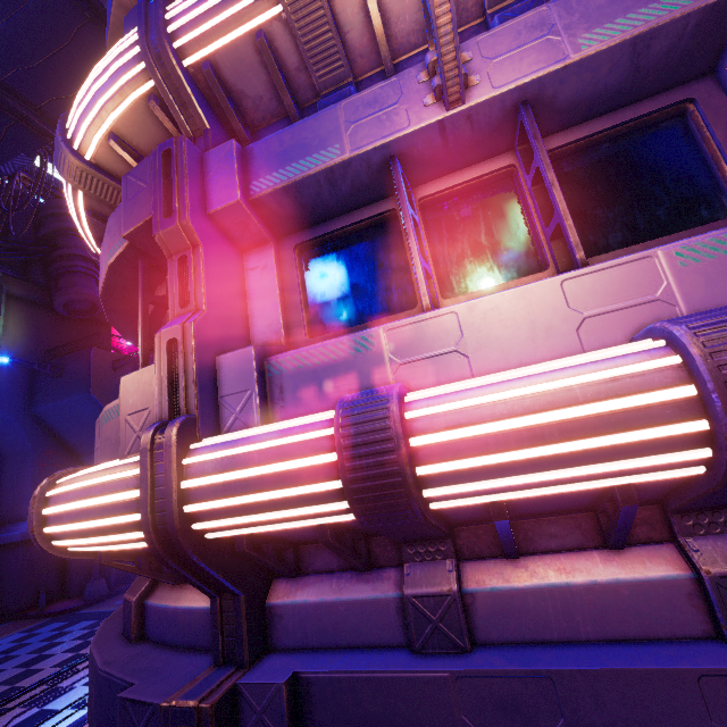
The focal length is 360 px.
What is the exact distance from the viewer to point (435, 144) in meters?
3.32

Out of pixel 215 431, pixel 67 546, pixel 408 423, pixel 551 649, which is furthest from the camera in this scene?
pixel 67 546

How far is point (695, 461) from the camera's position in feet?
5.87

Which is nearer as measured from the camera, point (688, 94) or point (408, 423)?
point (408, 423)

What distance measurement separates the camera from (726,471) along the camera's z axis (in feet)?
5.52

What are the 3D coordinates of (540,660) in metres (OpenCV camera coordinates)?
(1.08, 1.82, 2.23)

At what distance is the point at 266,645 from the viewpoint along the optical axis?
2961 millimetres

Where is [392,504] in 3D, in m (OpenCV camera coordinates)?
(0.16, 0.80, 2.06)

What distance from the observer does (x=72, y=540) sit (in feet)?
10.2

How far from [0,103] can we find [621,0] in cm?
1498

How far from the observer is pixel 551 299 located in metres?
2.54

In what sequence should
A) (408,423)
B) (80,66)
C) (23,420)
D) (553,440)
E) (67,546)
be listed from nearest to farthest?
(553,440) → (408,423) → (67,546) → (80,66) → (23,420)

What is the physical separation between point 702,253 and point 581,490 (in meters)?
1.69

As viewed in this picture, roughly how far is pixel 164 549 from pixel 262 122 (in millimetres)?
4620

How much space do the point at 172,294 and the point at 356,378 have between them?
1.96 m

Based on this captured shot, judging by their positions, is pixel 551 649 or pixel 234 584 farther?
pixel 234 584

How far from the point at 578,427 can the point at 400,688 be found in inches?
80.5

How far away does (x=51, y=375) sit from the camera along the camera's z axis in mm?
21547

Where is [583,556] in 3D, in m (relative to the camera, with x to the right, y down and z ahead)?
(1.53, 1.34, 2.53)

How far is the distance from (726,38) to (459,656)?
16.2ft

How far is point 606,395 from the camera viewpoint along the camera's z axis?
185 cm

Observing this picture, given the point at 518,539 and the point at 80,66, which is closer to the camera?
the point at 518,539

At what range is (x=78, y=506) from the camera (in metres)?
2.93
